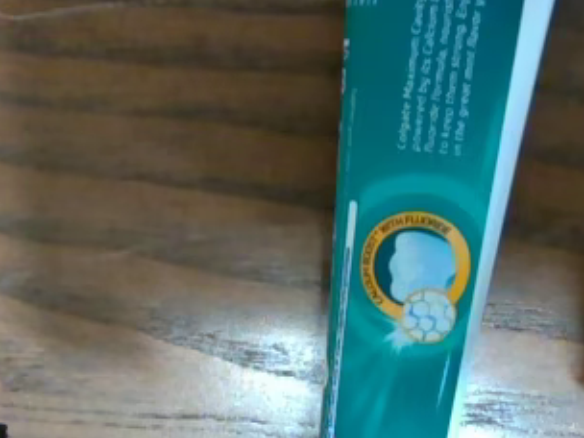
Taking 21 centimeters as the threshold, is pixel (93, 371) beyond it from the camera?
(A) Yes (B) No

B

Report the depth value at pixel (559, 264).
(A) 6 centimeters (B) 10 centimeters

B

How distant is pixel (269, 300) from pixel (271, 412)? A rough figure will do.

2 centimeters

